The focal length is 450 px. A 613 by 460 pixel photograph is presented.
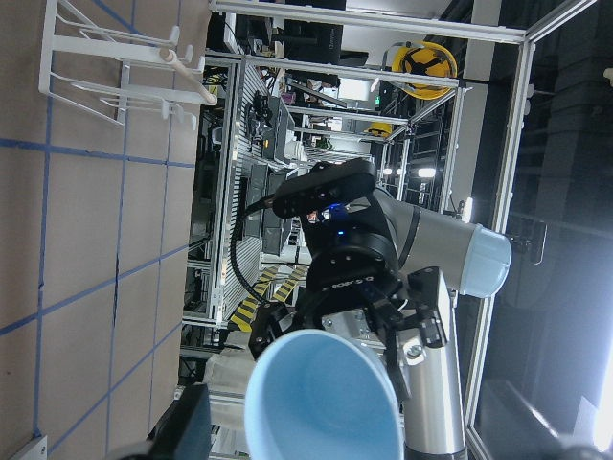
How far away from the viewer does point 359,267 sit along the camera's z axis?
33.2 cm

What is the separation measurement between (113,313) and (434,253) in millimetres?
696

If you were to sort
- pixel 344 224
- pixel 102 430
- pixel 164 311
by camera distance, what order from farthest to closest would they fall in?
pixel 164 311
pixel 102 430
pixel 344 224

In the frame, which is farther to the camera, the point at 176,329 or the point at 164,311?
the point at 176,329

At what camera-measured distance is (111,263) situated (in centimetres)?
85.7

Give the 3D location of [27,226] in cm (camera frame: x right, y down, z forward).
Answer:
(-38.5, -0.4, 59.8)

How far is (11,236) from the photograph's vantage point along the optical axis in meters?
0.57

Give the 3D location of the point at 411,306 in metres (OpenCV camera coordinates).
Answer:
(0.063, 0.049, 0.289)

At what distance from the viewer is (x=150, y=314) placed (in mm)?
1088

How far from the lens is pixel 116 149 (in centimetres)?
83.8

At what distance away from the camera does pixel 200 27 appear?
1.20 m

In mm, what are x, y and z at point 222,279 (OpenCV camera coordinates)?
(-401, 217, 1968)

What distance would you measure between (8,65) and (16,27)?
0.05 m

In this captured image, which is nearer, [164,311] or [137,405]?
[137,405]

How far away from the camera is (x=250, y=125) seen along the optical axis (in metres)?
2.09

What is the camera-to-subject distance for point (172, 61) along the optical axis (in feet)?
1.87

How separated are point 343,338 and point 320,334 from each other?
0.01m

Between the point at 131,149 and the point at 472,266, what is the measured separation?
718mm

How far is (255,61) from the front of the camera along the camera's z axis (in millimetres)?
1876

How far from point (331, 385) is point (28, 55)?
588 millimetres

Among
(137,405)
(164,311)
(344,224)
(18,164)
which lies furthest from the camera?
(164,311)

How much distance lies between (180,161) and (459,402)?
985 mm

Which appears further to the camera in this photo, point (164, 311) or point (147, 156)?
point (164, 311)
